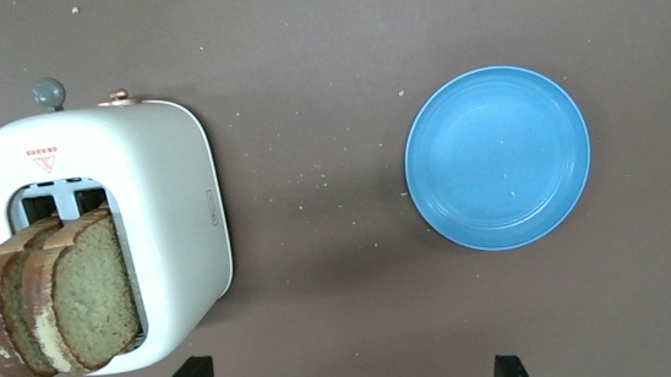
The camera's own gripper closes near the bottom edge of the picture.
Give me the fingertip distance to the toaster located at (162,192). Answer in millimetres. 295 mm
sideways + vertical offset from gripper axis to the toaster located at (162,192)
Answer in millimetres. 177 mm left; 37 mm up
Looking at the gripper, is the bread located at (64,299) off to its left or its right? left
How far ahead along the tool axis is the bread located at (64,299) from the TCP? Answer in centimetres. 15.0 cm
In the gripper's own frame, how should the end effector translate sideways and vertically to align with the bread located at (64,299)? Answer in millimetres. 206 mm left; 27 mm down
